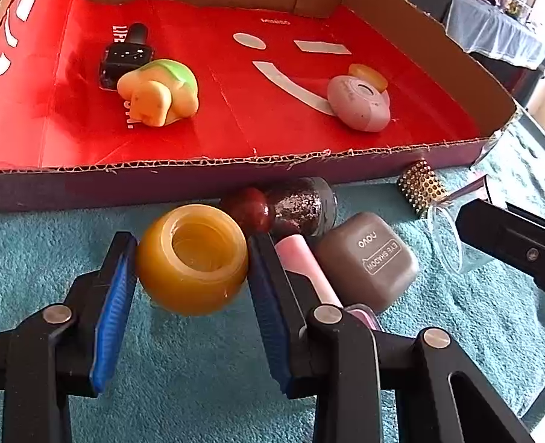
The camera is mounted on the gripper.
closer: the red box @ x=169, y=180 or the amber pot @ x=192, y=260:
the amber pot
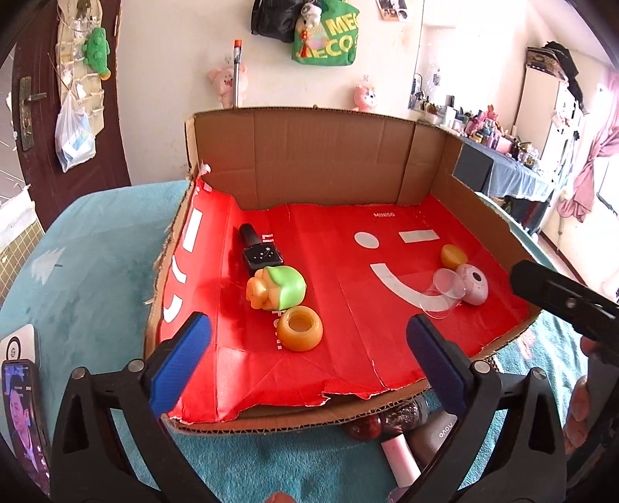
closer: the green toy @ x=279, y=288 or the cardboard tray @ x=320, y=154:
the green toy
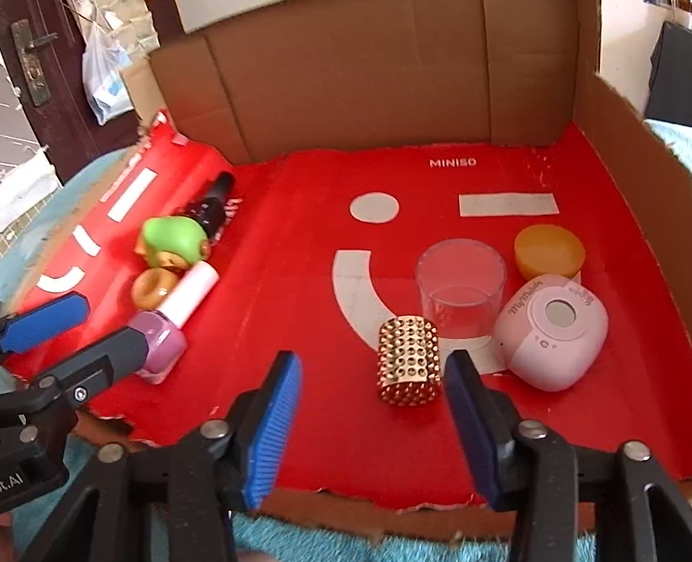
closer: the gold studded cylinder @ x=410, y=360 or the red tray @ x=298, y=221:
the gold studded cylinder
